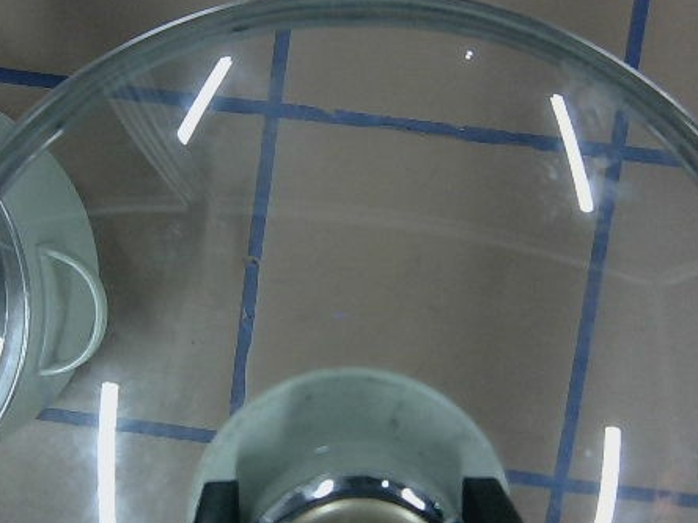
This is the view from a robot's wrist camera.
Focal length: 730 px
**Question:** Does the spot at pixel (x=599, y=21) lie beyond 200 millimeters of the camera? Answer yes or no.
**Answer:** Yes

**Question:** Tell me the distance from the camera to the spot at pixel (x=546, y=456).
**Answer:** The depth of the spot at pixel (x=546, y=456) is 533 millimeters.

**Question:** Which of the spot at pixel (x=683, y=369) and the spot at pixel (x=271, y=495) is at the front, depth-wise?
**Answer:** Of the spot at pixel (x=683, y=369) and the spot at pixel (x=271, y=495), the one in front from the camera's view is the spot at pixel (x=271, y=495).

**Question:** depth of the spot at pixel (x=632, y=222)
**Answer:** Relative to the camera, the spot at pixel (x=632, y=222) sits at a depth of 513 millimeters.

**Question:** How long would a straight line from the spot at pixel (x=205, y=270) to the spot at pixel (x=599, y=21) be?
**Answer:** The distance from the spot at pixel (x=205, y=270) to the spot at pixel (x=599, y=21) is 316 millimeters.

**Question:** How far does the camera sit from the spot at pixel (x=538, y=201)?
**Answer:** From where the picture was taken, the spot at pixel (x=538, y=201) is about 511 millimeters away.

**Question:** The spot at pixel (x=205, y=270): less than 1000 millimeters from camera? Answer yes or no.
**Answer:** Yes

**Question:** What distance separates the spot at pixel (x=546, y=456) from the spot at pixel (x=538, y=201)?
**Answer:** Measured point to point, the spot at pixel (x=546, y=456) and the spot at pixel (x=538, y=201) are 181 millimeters apart.

